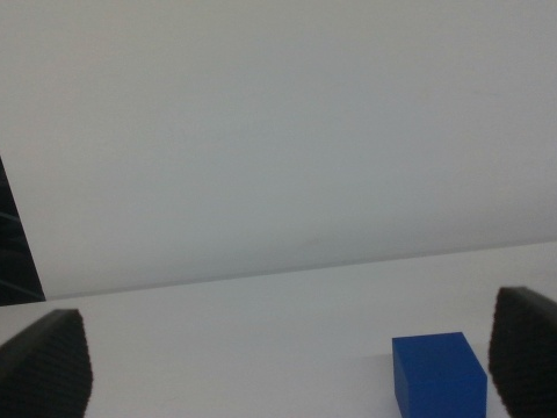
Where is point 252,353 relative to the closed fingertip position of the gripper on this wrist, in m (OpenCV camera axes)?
(-0.026, 0.100, 0.349)

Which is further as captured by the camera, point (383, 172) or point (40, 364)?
point (383, 172)

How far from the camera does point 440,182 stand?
625 mm

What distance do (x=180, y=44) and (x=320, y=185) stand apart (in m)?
0.22

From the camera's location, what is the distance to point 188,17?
547mm

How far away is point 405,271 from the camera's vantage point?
1.888ft

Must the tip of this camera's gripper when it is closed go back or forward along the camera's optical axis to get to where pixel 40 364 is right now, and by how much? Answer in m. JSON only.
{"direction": "back", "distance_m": 0.023}

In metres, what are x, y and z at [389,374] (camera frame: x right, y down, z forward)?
(0.089, 0.132, 0.422)

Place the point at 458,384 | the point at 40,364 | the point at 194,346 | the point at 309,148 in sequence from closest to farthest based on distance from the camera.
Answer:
the point at 40,364, the point at 458,384, the point at 194,346, the point at 309,148

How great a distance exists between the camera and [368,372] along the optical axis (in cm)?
42.6

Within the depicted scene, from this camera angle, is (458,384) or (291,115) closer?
(458,384)

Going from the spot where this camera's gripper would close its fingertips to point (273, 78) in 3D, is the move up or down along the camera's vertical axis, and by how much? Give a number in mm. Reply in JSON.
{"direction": "up", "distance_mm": 172}

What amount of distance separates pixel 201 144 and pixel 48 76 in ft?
0.58

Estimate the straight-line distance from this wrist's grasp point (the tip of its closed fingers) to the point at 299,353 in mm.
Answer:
355

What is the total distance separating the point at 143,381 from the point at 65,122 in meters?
0.30

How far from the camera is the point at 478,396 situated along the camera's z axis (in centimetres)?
33.4

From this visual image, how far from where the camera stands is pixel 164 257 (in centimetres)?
64.1

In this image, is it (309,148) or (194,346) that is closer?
(194,346)

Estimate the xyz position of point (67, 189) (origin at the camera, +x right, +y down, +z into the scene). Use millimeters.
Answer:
(-244, -22, 607)

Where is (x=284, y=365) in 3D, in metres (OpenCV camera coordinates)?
(0.005, 0.133, 0.446)

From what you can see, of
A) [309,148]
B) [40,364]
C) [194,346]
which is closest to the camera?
[40,364]

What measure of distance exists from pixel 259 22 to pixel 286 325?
0.31 meters

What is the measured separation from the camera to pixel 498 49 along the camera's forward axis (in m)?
0.57

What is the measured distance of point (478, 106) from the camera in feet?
1.95

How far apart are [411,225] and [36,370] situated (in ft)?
1.92

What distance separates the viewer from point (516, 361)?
0.351 feet

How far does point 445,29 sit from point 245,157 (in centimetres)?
25.5
